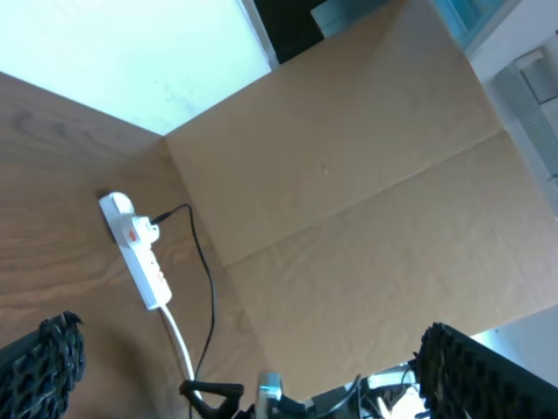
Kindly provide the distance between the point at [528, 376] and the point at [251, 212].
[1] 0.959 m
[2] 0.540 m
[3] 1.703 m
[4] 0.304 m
[1] 0.959 m
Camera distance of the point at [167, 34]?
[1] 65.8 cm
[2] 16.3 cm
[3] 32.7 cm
[1] 65.8 cm
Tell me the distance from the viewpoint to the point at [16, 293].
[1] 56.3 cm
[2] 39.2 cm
[2] 39.2 cm
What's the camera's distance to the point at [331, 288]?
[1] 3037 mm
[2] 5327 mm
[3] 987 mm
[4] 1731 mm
[3] 987 mm
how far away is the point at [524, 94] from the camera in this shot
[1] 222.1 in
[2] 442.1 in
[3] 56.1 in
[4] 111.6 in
[4] 111.6 in
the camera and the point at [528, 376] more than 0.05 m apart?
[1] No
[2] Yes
[2] Yes
